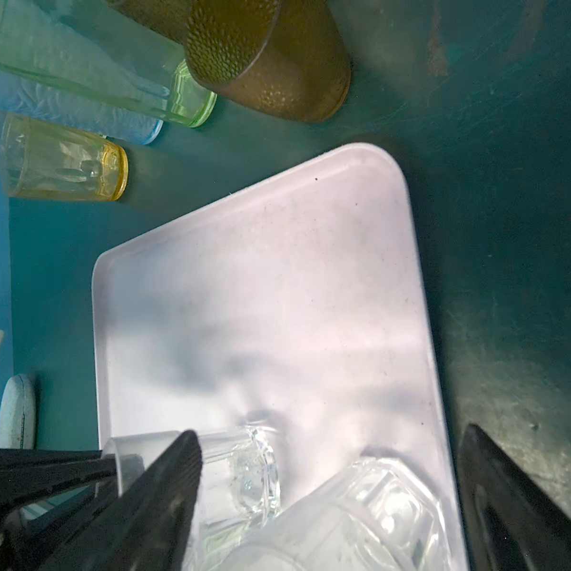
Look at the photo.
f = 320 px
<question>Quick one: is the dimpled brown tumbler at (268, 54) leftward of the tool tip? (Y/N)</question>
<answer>Y.</answer>
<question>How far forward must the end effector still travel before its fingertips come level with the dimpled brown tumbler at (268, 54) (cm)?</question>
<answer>11cm.</answer>
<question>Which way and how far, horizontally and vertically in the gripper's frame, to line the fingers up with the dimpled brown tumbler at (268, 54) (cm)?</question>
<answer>2cm left, 10cm up.</answer>
